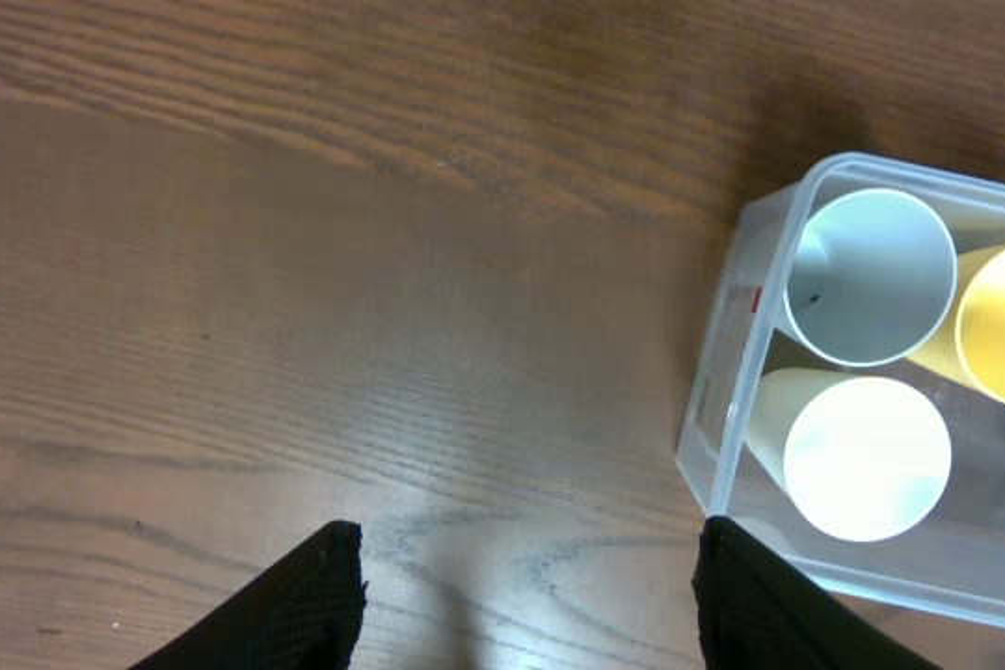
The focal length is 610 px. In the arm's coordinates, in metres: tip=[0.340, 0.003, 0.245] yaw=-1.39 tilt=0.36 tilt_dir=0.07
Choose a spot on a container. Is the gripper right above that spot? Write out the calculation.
Container: at (985, 566)
Going straight down, the gripper lands at: (497, 348)
Gap right in the image ≈ 0.307 m
Gap up in the image ≈ -0.137 m
Image right, in the arm's axes = (cos(yaw), sin(yaw)) = (cos(-1.39), sin(-1.39)) = (0.180, -0.984)
Image up, in the arm's axes = (-sin(yaw), cos(yaw)) = (0.984, 0.180)
Move = gap right * image right + gap up * image up = 0.307 * (0.180, -0.984) + (-0.137) * (0.984, 0.180) = (-0.080, -0.327) m
Goal = tip + move = (0.340, 0.003) + (-0.080, -0.327) = (0.260, -0.324) m
Length of the move = sqrt((-0.080)^2 + (-0.327)^2) = 0.337 m
Lined up (within 0.02 m)? 0.337 >= 0.02, so no
